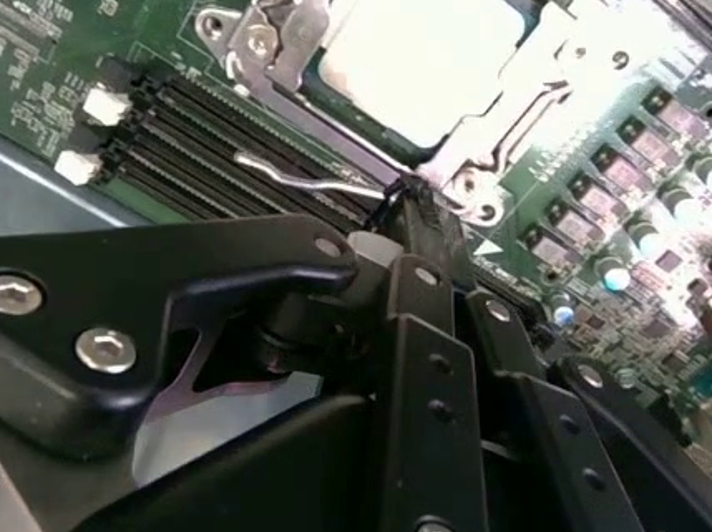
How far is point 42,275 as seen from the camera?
0.264ft

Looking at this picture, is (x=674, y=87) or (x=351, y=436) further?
(x=674, y=87)

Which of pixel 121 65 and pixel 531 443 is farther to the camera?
pixel 121 65

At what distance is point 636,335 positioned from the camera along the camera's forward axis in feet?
0.74

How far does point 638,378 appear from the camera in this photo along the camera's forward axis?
23.3cm

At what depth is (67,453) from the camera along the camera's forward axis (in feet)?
0.24

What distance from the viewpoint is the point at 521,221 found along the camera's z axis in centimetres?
20.4

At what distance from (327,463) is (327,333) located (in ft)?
0.12

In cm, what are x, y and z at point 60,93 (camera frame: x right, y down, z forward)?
(-8.4, -4.9, 19.0)

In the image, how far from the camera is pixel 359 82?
17.6 centimetres

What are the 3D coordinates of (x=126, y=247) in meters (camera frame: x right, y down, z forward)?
(-0.032, -0.003, 0.092)

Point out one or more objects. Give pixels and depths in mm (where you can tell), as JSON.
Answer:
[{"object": "cpu", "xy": [425, 38], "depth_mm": 170}, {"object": "green board", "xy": [60, 63], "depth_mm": 186}, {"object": "thin wire lever", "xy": [317, 184]}]

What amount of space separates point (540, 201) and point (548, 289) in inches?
1.28

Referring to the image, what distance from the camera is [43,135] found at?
0.644 ft

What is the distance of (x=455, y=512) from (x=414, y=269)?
0.06 metres

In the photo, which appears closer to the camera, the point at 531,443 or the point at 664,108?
the point at 531,443

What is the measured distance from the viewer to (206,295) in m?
0.09
